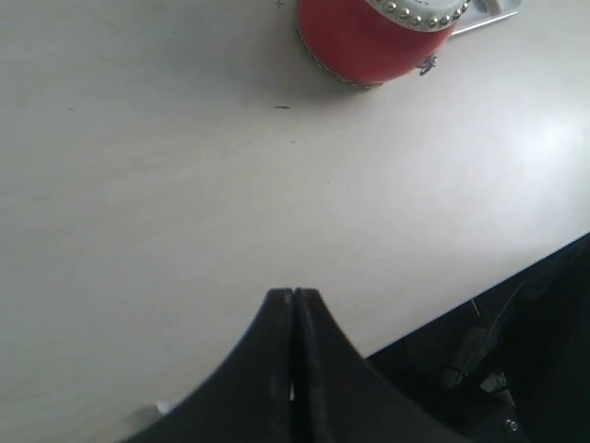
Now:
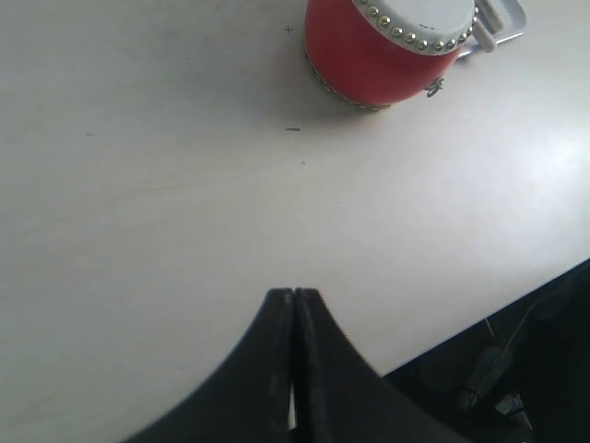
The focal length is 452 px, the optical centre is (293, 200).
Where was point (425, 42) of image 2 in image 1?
[419, 18]
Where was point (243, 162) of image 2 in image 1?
[232, 141]
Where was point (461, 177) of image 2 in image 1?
[452, 158]
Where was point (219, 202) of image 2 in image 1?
[207, 181]
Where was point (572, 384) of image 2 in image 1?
[556, 363]
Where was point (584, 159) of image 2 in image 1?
[574, 141]
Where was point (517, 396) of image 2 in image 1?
[501, 374]
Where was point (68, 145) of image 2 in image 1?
[50, 120]
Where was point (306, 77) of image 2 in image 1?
[297, 54]
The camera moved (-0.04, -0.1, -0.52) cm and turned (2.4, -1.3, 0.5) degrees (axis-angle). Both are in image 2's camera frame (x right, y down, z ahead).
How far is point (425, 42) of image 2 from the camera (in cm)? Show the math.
In image 1: (419, 18)
Lens distortion: small
With the camera's turn undone = (419, 18) rotated by (-2.4, 1.3, -0.5) degrees = (427, 37)
Parallax in y = 37 - 42 = -5 px, too small to triangulate
Depth by eye ~ 34.3 cm
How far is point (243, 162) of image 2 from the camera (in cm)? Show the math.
In image 1: (232, 141)
Lens distortion: small
With the camera's turn undone = (232, 141) rotated by (-2.4, 1.3, -0.5) degrees = (242, 161)
Parallax in x = 242 - 243 = -1 px, too small to triangulate
Depth by eye ~ 37.1 cm
